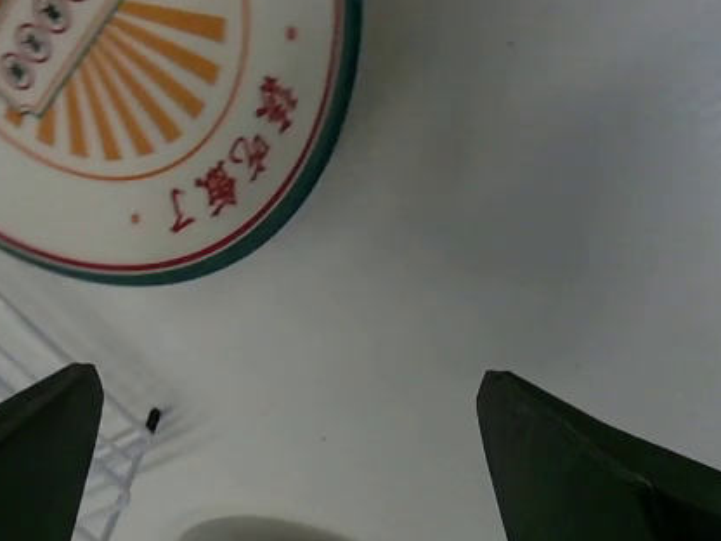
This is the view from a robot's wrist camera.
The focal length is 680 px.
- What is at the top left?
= A round plate-like item with a sunburst design
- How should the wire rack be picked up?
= Grip one of its thin white wires gently between the fingers, taking care not to bend it.
- Are the camera and the spot at column 612, row 182 less than 38 cm apart? Return a boolean.
= True
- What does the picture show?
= A robot gripper's dark fingers are over a pale surface with a round, green-rimmed item bearing orange rays and red characters, part of a white wire rack, and a pale rounded object at the bottom edge.
- Distance from camera: which is greater, the sunburst plate at column 78, row 35 or the spot at column 470, row 415?
= spot at column 470, row 415
- Work out how far the spot at column 520, row 408 is from the camera's viewpoint. Measure in centimeters.
= 12.6
